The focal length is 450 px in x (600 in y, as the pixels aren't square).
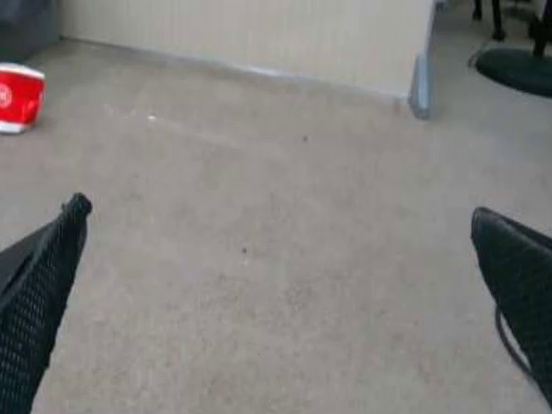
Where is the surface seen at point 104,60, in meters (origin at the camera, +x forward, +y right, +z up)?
(1.389, -0.537, 0.341)

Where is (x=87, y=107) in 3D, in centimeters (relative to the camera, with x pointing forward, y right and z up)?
(110.7, -47.1, 18.5)

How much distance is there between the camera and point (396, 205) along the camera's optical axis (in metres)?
0.904

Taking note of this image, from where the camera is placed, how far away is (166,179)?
0.886 m

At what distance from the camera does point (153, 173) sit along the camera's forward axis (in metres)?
0.893

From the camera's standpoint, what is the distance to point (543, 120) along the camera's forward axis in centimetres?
139.8

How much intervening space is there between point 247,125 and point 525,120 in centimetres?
83.2

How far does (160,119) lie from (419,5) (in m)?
0.764

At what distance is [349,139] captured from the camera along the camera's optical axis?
1.119 metres

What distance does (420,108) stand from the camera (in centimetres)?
128.5

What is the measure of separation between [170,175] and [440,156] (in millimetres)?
634

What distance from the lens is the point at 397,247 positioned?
78.9 centimetres

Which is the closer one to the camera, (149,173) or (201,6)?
(149,173)

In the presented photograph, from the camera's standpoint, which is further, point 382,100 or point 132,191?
point 382,100

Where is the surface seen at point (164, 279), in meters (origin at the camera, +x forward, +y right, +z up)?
(0.658, -0.166, -0.081)

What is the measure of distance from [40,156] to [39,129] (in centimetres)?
11.2

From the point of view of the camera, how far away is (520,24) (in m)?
2.394

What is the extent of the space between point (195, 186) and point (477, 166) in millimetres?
661

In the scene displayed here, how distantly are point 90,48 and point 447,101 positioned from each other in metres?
1.147

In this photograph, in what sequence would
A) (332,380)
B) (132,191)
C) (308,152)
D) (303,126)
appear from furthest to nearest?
(303,126) > (308,152) > (132,191) > (332,380)

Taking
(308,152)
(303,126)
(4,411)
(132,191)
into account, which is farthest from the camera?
(303,126)

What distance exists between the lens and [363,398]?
0.532 m
